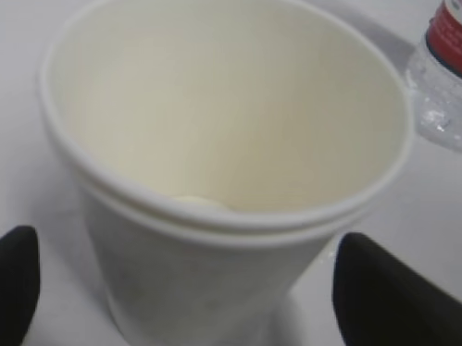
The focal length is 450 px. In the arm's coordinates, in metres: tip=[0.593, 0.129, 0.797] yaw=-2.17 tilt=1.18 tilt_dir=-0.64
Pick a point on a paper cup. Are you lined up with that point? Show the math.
Paper cup: at (225, 175)
Going straight down, the gripper lands at: (180, 300)
Offset right in the image ≈ 0.012 m
Offset up in the image ≈ 0.031 m
Image right, in the arm's axes = (cos(yaw), sin(yaw)) = (cos(-2.17), sin(-2.17)) = (-0.564, -0.826)
Image up, in the arm's axes = (-sin(yaw), cos(yaw)) = (0.826, -0.564)
Move = offset right × image right + offset up × image up = 0.012 × (-0.564, -0.826) + 0.031 × (0.826, -0.564) = (0.019, -0.027) m
New position = tip + move = (0.593, 0.129) + (0.019, -0.027) = (0.612, 0.102) m
Distance to move = √(0.019² + (-0.027)²) = 0.033 m
Lined up (within 0.02 m)? 0.033 ≥ 0.02, so no
